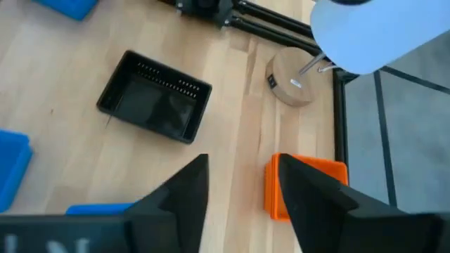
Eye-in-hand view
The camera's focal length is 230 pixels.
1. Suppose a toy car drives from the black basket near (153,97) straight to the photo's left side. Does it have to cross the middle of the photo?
no
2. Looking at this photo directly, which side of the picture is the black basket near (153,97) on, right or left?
left
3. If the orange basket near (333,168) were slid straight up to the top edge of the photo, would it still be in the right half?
yes
